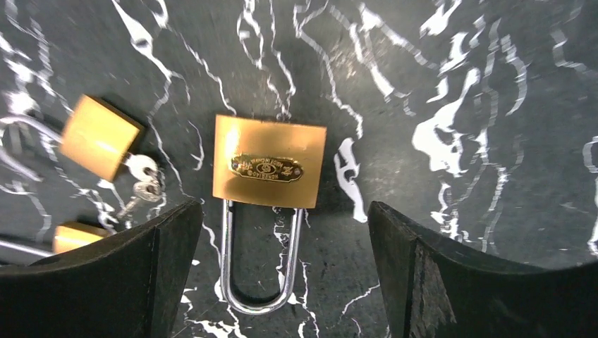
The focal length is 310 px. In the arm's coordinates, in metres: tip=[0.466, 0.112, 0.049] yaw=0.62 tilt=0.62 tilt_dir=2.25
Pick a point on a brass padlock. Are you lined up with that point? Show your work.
Brass padlock: at (269, 153)
Where the gripper would land if lowered straight down: (285, 198)
Gap right in the picture ≈ -0.007 m
Gap up in the picture ≈ 0.025 m
Picture right, in the arm's axes = (cos(yaw), sin(yaw)) = (cos(0.62), sin(0.62)) = (0.814, 0.581)
Picture up, in the arm's axes = (-sin(yaw), cos(yaw)) = (-0.581, 0.814)
Move = gap right × picture right + gap up × picture up = -0.007 × (0.814, 0.581) + 0.025 × (-0.581, 0.814) = (-0.020, 0.016) m
Goal = tip + move = (0.466, 0.112) + (-0.020, 0.016) = (0.446, 0.128) m
Length of the move = √((-0.020)² + 0.016²) = 0.026 m
Lined up (within 0.02 m)? 0.026 ≥ 0.02, so no
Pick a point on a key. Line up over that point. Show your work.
Key: at (146, 189)
Where the gripper would land if lowered straight down: (285, 198)
Gap right in the picture ≈ -0.081 m
Gap up in the picture ≈ 0.000 m
Picture right, in the arm's axes = (cos(yaw), sin(yaw)) = (cos(0.62), sin(0.62)) = (0.814, 0.581)
Picture up, in the arm's axes = (-sin(yaw), cos(yaw)) = (-0.581, 0.814)
Move = gap right × picture right + gap up × picture up = -0.081 × (0.814, 0.581) + 0.000 × (-0.581, 0.814) = (-0.066, -0.047) m
Goal = tip + move = (0.466, 0.112) + (-0.066, -0.047) = (0.400, 0.065) m
Length of the move = √((-0.066)² + (-0.047)²) = 0.081 m
Already lined up (within 0.02 m)? 0.081 ≥ 0.02, so no
